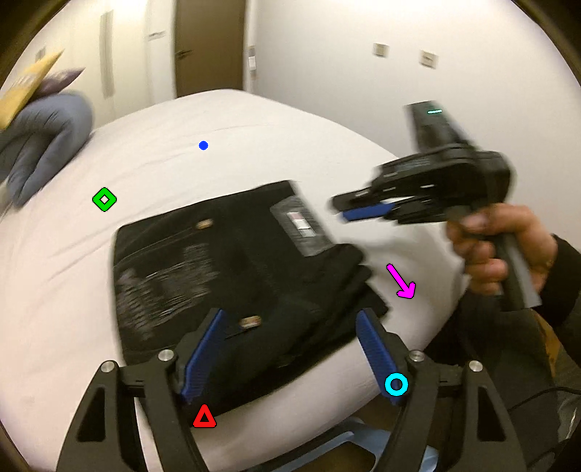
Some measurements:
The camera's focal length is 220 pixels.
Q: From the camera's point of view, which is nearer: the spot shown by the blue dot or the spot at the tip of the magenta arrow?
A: the spot at the tip of the magenta arrow
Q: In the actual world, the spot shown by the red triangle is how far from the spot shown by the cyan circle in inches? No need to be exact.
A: approximately 6 inches
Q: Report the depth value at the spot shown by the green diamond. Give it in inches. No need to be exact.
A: approximately 13 inches
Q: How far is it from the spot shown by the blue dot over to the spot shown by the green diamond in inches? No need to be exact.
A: approximately 11 inches
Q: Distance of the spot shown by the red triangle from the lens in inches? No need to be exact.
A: approximately 5 inches
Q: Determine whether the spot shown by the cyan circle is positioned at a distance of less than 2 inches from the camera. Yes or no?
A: no
